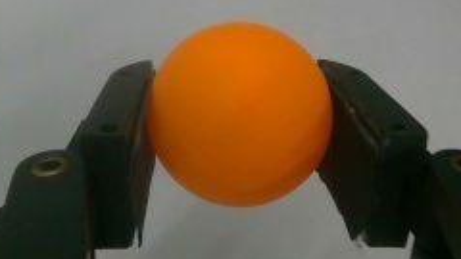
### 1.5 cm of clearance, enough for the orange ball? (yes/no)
no

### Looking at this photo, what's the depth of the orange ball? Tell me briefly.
6.8 cm or so.

